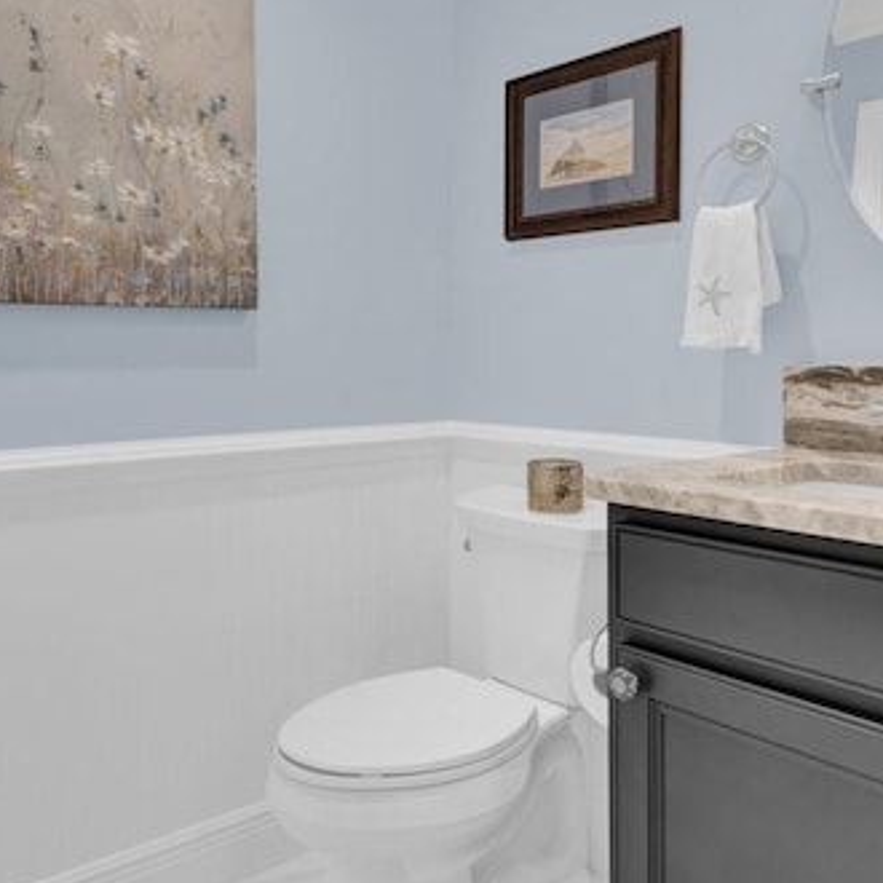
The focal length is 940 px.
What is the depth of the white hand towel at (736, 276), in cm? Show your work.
Edges: (741, 202), (728, 350)
True size ≈ 26.2 cm
Apparent size = √((741 - 728)² + (350 - 202)²) = 149 px
Distance from the camera = focal length · true size / apparent size = 940 · 26.2 / 149 = 165.3 cm
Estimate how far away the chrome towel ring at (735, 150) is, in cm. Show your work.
Edges: (756, 123), (756, 202)
True size ≈ 14.4 cm
Apparent size = 202 - 123 = 79 px
Distance from the camera = focal length · true size / apparent size = 940 · 14.4 / 79 = 171.3 cm
